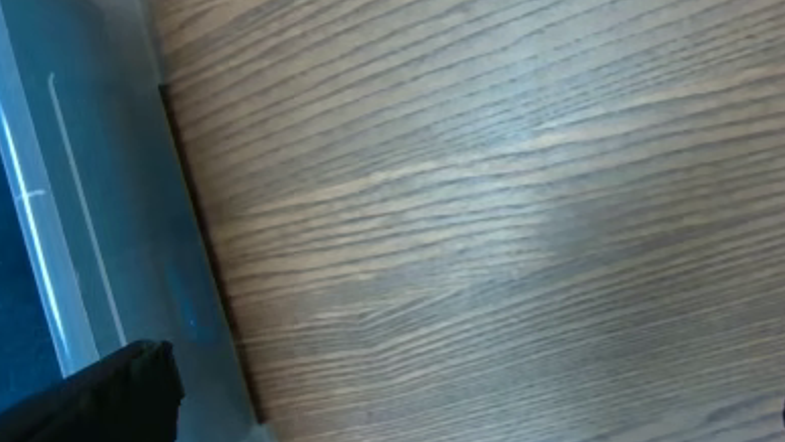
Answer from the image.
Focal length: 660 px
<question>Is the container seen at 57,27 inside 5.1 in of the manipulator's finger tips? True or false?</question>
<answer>False</answer>
